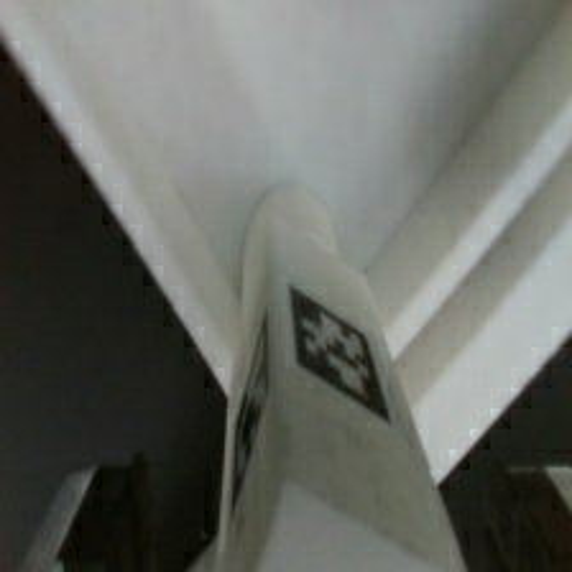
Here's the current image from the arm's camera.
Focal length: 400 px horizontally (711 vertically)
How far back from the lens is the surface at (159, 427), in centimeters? approximately 15.9 cm
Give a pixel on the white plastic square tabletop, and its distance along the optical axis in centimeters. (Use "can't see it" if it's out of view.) (282, 103), 13.1 cm
